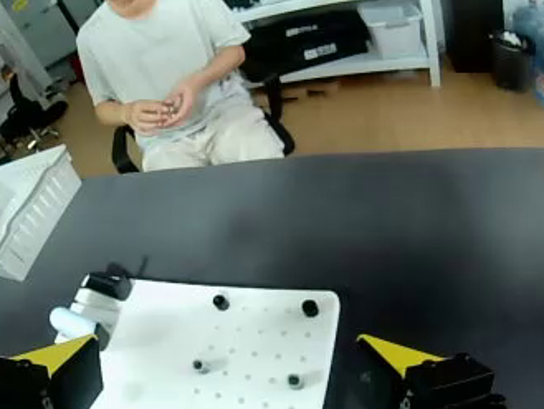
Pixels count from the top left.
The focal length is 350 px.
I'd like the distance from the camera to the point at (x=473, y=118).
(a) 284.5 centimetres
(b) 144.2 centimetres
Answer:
b
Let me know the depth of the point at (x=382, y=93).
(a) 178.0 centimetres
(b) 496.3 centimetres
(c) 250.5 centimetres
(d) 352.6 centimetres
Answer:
a
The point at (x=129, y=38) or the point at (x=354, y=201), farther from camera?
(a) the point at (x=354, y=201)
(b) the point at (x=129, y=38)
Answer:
b
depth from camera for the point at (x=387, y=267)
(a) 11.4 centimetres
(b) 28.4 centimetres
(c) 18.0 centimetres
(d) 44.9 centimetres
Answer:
b
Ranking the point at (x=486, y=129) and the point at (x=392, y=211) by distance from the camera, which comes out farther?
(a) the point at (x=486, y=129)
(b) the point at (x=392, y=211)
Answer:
a
